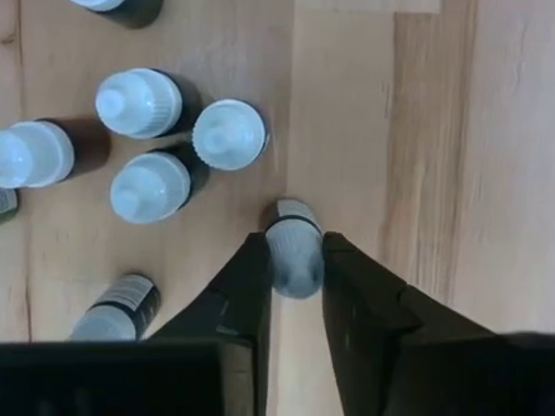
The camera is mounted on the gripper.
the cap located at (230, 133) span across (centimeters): 1.7
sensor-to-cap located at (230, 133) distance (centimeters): 9.6
